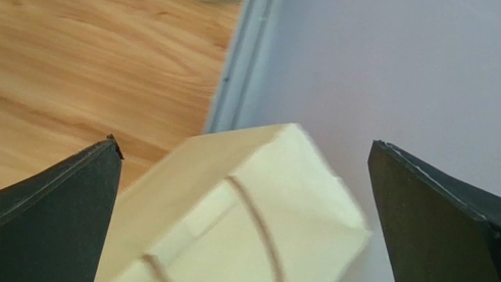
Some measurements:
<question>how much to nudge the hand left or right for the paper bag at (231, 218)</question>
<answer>1.6cm left</answer>
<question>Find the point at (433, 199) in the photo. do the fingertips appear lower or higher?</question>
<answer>higher</answer>
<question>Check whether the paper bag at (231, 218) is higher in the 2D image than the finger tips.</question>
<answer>no</answer>
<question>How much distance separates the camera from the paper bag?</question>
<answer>about 49.1cm</answer>
